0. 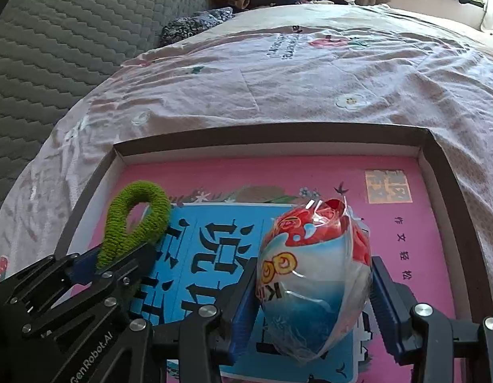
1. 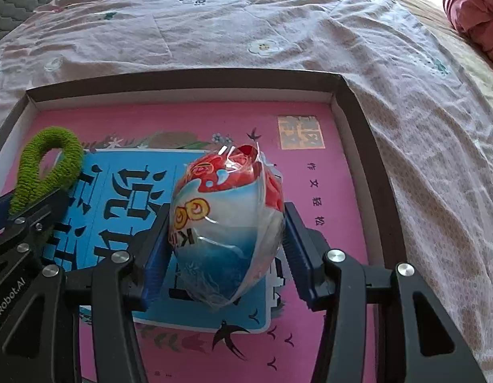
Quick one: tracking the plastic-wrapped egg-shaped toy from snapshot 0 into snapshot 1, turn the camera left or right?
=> left
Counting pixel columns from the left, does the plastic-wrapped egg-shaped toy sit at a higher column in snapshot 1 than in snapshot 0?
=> no
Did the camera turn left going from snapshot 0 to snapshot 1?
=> no
